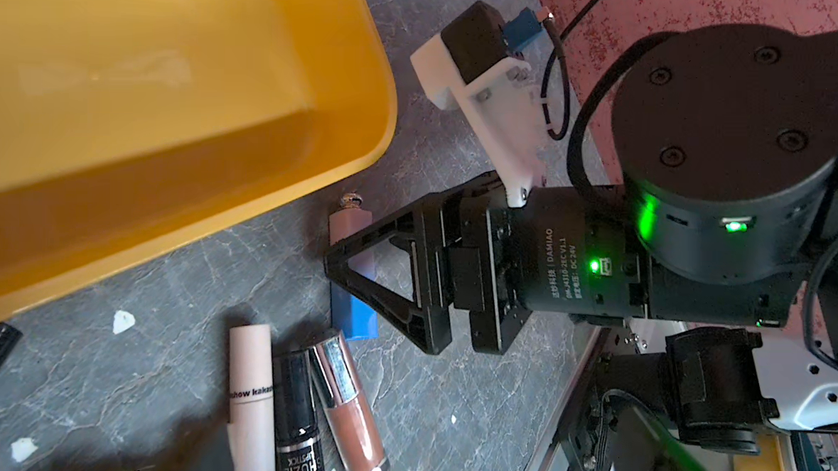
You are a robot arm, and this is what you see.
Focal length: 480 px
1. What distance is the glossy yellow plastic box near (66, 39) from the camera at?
0.210 meters
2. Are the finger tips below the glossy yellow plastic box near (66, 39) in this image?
Yes
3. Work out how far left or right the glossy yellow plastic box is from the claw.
Left: 0.157 meters
